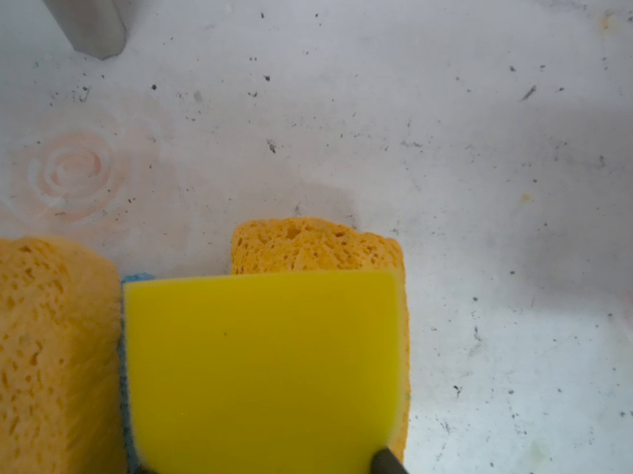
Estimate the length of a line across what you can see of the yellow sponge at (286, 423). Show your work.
Real size ~ 6.5 cm
Opposite edges: (132, 426), (395, 421)
Size in pixels = sqrt((395 - 132)**2 + (426 - 421)**2) = 263 px
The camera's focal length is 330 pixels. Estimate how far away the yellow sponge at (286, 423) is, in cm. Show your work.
Depth = focal length * real size / size in pixels = 330 * 6.5 / 263 = 8.2 cm
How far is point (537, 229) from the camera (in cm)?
16.1
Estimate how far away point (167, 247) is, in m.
0.143
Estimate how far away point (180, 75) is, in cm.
14.9
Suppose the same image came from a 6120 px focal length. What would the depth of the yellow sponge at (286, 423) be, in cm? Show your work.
Depth = focal length * real size / size in pixels = 6120 * 6.5 / 263 = 151.3 cm
